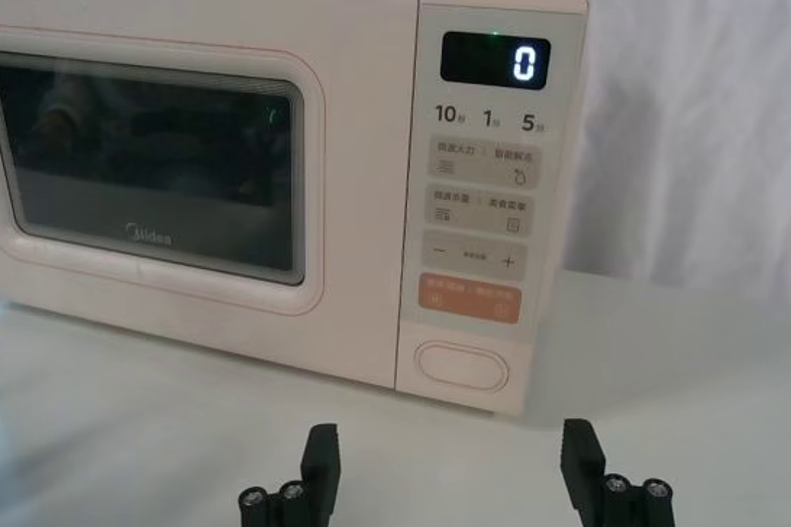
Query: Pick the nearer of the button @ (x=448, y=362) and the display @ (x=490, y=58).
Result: the display
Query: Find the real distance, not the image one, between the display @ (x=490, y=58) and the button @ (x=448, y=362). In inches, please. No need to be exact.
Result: about 7 in
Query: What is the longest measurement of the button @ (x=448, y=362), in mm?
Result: about 57 mm
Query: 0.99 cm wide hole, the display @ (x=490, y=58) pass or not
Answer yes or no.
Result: no
